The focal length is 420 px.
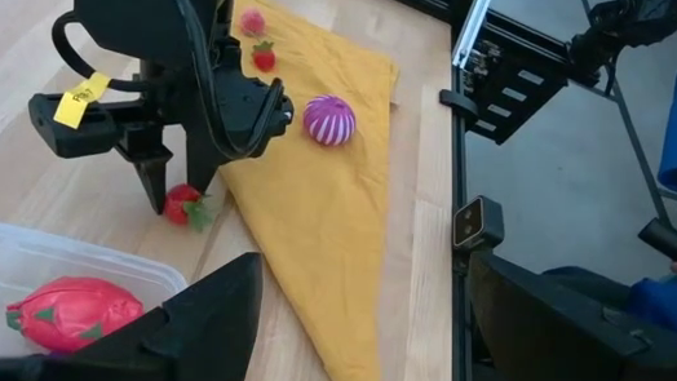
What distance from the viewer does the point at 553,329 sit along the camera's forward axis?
0.073 metres

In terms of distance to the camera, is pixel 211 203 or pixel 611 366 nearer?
pixel 611 366

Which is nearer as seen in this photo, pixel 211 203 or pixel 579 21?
pixel 211 203

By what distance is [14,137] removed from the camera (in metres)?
0.338

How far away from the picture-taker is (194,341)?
65 millimetres

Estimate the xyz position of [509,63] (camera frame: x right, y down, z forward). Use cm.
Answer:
(29.6, -21.9, 73.3)

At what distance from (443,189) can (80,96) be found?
0.364m

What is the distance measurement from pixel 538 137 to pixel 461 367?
6.692ft

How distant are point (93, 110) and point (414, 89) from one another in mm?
414

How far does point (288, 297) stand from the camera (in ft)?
1.089

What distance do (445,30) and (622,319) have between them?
69.5 centimetres

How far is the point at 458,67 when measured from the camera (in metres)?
0.637

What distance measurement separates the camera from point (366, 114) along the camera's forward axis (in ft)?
1.621

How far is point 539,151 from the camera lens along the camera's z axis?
207.6cm

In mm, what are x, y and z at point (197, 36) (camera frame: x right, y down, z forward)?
(-66, -71, 193)

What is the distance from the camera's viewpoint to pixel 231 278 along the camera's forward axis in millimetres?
87

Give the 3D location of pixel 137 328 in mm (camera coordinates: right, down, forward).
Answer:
(-32, 22, 65)

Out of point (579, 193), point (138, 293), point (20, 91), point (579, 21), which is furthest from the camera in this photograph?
point (579, 21)

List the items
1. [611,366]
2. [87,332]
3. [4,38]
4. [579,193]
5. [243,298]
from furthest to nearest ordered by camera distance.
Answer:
[579,193], [4,38], [87,332], [243,298], [611,366]

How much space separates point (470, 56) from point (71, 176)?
0.646 m

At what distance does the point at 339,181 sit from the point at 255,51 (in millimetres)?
183

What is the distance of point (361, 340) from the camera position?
12.92 inches

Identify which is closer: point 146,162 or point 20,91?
point 146,162
